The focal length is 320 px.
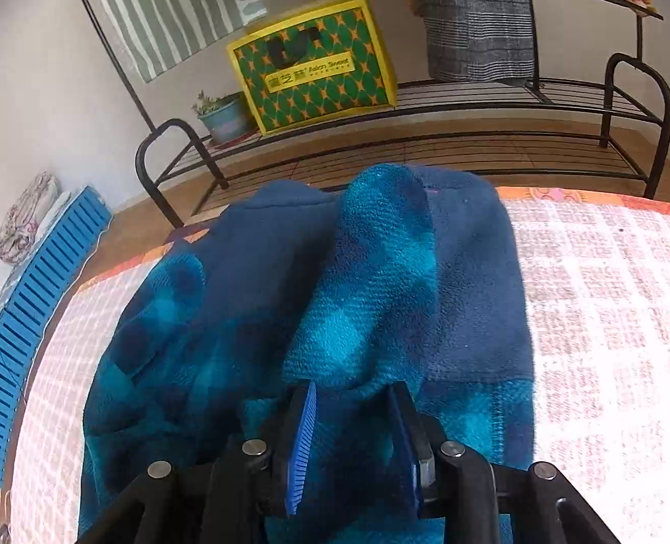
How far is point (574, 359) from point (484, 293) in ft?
0.217

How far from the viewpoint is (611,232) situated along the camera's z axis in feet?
0.581

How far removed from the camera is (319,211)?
250 millimetres

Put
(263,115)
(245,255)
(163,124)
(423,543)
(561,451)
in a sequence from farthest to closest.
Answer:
(163,124)
(263,115)
(245,255)
(561,451)
(423,543)

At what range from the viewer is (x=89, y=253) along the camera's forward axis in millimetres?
1431

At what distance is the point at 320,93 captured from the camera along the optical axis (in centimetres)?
62.5

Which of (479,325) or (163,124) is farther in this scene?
(163,124)

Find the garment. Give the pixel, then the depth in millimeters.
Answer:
(378, 298), 129 millimeters

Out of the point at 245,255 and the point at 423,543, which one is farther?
the point at 245,255

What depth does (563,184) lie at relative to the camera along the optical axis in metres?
0.630

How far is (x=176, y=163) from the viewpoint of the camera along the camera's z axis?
0.924 metres

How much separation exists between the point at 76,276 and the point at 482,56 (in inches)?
77.38

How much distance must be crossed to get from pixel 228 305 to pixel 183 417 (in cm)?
8.2

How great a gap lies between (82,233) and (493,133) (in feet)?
6.790

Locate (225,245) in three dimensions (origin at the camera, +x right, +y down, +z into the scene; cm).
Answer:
(-9.5, -2.4, 26.3)

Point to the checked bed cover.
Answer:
[624, 333]

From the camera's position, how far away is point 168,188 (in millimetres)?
1424

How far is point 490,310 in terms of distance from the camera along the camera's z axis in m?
0.131

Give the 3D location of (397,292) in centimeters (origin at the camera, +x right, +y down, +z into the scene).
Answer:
(2.6, 0.8, 13.0)
